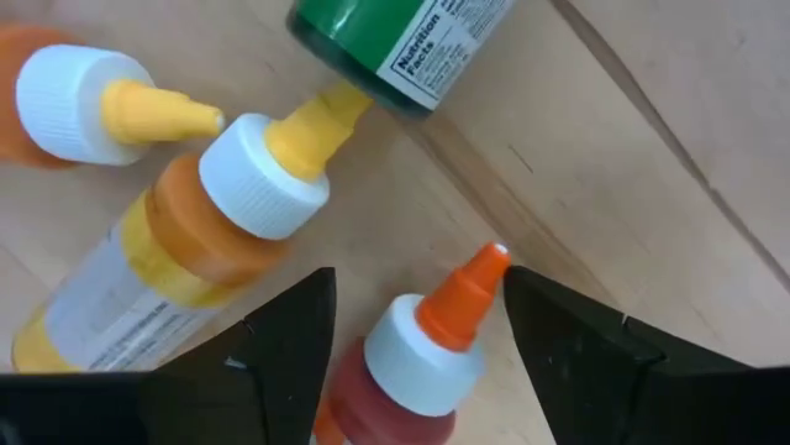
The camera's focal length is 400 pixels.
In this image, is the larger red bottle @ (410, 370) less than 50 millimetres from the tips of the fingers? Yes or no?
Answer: yes
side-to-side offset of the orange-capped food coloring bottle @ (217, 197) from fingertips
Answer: 45 millimetres left.
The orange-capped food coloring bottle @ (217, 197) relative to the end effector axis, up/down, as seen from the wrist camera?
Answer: Estimate: 33 millimetres up.
